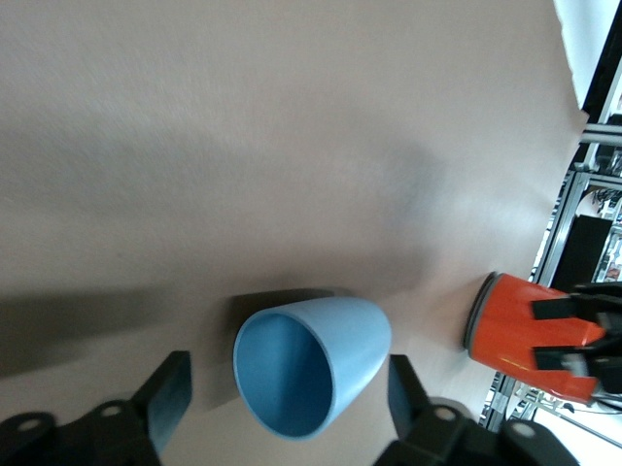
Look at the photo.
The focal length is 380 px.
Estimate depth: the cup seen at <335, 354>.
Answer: 7.7 inches.
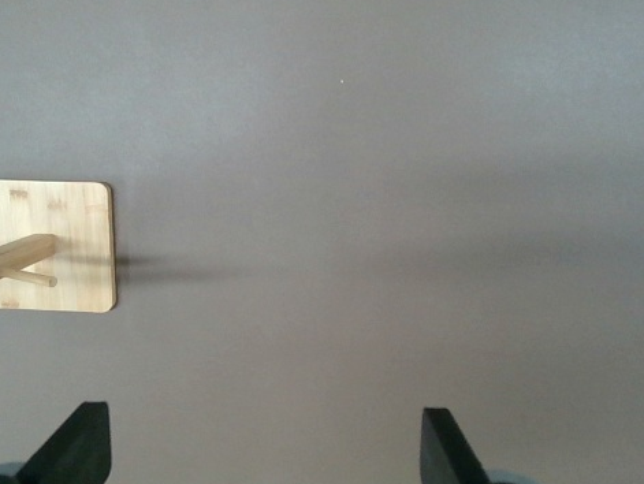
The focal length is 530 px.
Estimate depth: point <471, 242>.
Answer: 25.3 inches.
